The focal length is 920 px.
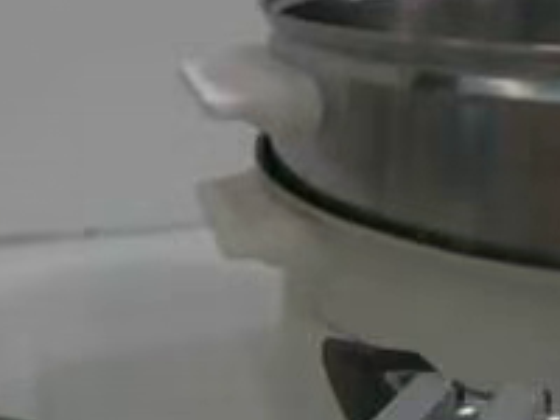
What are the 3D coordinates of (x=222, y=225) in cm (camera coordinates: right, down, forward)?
(-2.6, 0.7, 40.7)

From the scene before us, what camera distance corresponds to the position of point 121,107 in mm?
706

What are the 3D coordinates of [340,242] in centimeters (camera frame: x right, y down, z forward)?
(2.1, 1.2, 36.9)

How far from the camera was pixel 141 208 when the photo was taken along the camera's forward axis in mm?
738

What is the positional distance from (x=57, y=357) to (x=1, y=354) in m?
0.036

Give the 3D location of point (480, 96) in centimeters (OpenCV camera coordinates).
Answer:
(6.2, -3.7, 31.1)

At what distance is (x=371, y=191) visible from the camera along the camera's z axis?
35.1cm

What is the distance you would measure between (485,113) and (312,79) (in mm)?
75

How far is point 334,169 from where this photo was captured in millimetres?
363

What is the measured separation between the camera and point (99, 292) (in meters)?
0.638

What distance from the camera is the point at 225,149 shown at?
2.430 feet

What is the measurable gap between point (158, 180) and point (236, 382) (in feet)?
0.798

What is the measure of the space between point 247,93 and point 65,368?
254mm

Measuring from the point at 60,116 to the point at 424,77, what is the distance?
43.2 centimetres

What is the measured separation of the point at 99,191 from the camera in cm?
72.4

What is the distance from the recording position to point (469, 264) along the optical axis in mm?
330

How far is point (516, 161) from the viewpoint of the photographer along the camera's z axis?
31.4 cm
